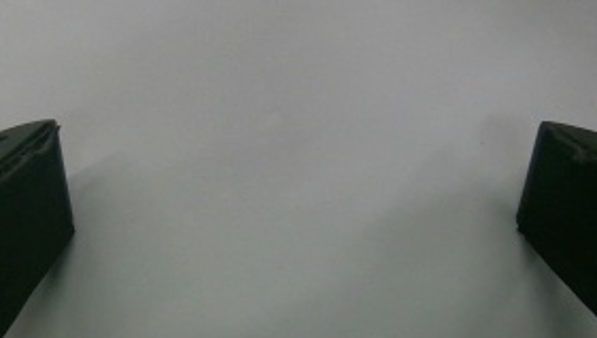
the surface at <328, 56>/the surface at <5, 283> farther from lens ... The surface at <328, 56>.
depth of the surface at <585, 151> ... 2.9 inches.
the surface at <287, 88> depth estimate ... 4.3 inches.
